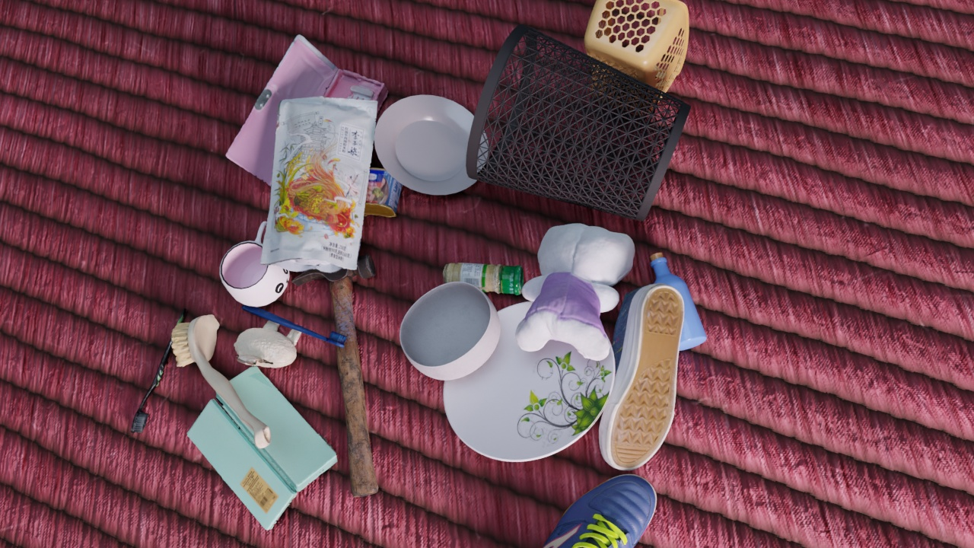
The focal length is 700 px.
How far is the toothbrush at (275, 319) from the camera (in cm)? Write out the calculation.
Opposite edges: (244, 305), (345, 342)
True span across the line of sight ≈ 15.1 cm
Apparent span = √((345 − 244)² + (342 − 305)²) = 108 px
Depth = focal length × true span ÷ apparent span = 700 × 15.1 ÷ 108 = 97.9 cm
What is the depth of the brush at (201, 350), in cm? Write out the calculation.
Opposite edges: (198, 316), (261, 448)
True span across the line of sight ≈ 19.3 cm
Apparent span = √((261 − 198)² + (448 − 316)²) = 146 px
Depth = focal length × true span ÷ apparent span = 700 × 19.3 ÷ 146 = 92.5 cm
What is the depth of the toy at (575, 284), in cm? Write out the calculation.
Opposite edges: (570, 223), (538, 351)
True span across the line of sight ≈ 17.0 cm
Apparent span = √((570 − 538)² + (351 − 223)²) = 132 px
Depth = focal length × true span ÷ apparent span = 700 × 17.0 ÷ 132 = 90.2 cm
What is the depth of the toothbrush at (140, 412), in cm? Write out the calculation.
Opposite edges: (183, 310), (137, 432)
True span across the line of sight ≈ 18.8 cm
Apparent span = √((183 − 137)² + (432 − 310)²) = 130 px
Depth = focal length × true span ÷ apparent span = 700 × 18.8 ÷ 130 = 101.2 cm
